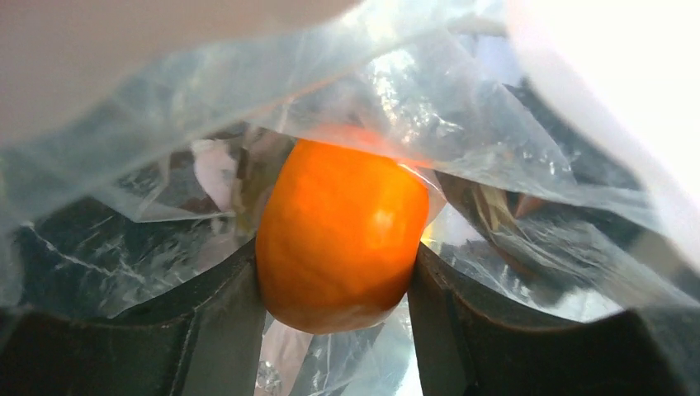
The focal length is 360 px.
Prompt: Guess how far the surface at (111, 289) is from the lens.
Response: Approx. 118 mm

Prompt: Where along the depth axis is the surface at (498, 302), counting from the camera?
Response: Approx. 81 mm

Prompt: Which one is closer up, the surface at (92, 230) or the surface at (208, 368)?
Response: The surface at (208, 368)

